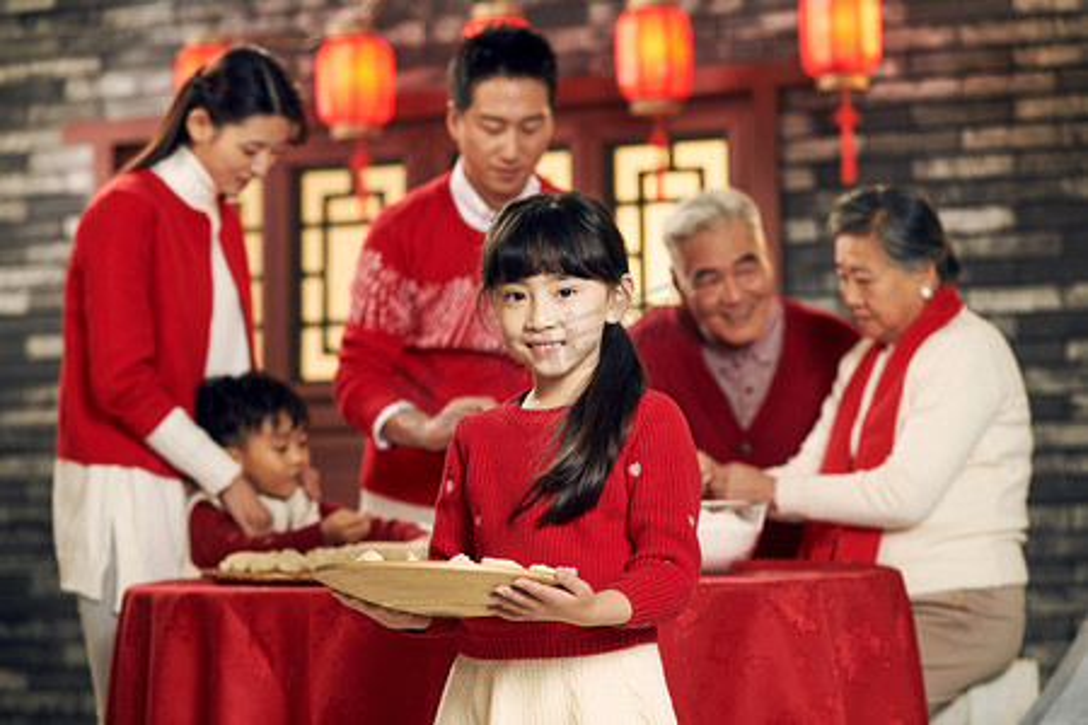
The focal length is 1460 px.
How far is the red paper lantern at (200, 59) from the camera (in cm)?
558.6
